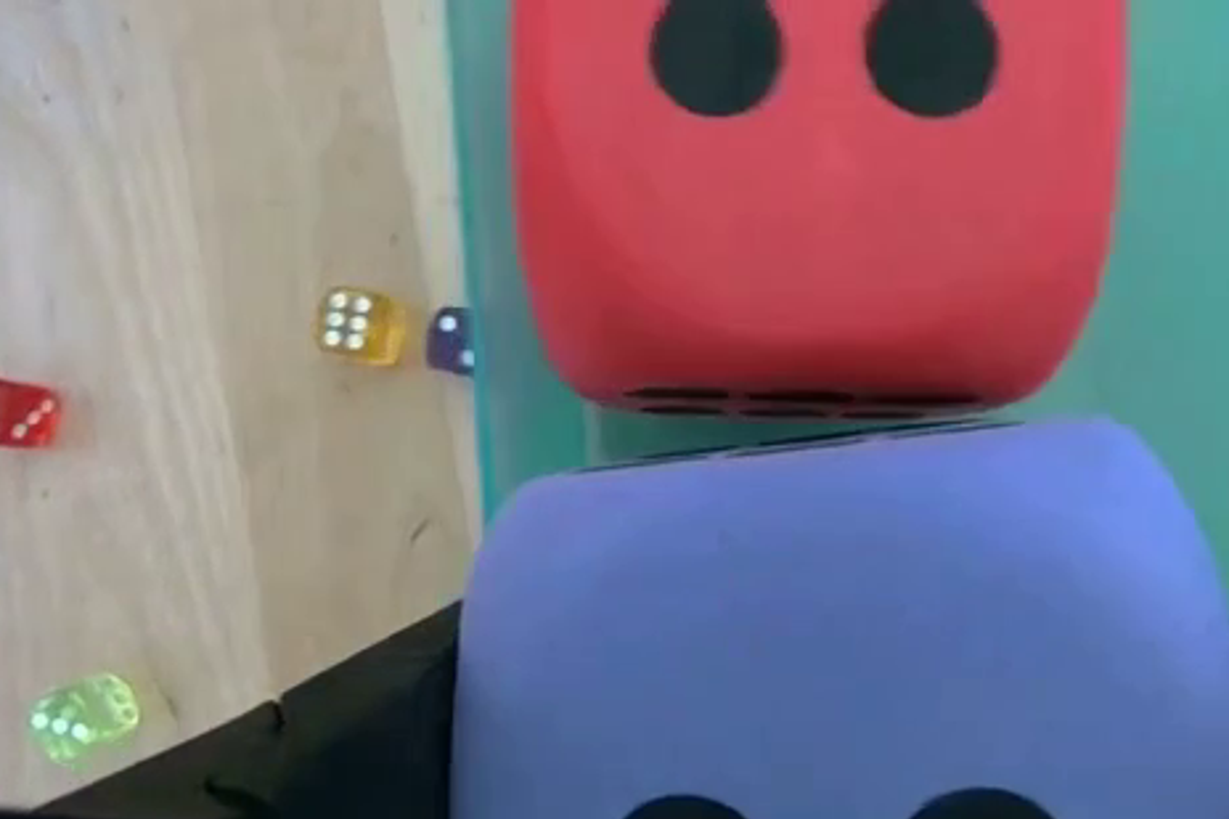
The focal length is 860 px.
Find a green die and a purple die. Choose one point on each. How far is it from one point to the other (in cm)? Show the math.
Green die: at (83, 716), depth ~ 18.7 cm
Purple die: at (448, 329), depth ~ 18.1 cm
Gap in the image plane ~ 11.9 cm
Depth gap = 18.7 - 18.1 = 0.6 cm
Total distance = sqrt(gap in the image plane**2 + depth gap**2) = sqrt(11.9**2 + 0.6**2) = 11.9 cm
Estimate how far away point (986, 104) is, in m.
0.08
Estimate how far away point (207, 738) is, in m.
0.07
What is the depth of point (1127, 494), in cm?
7.7
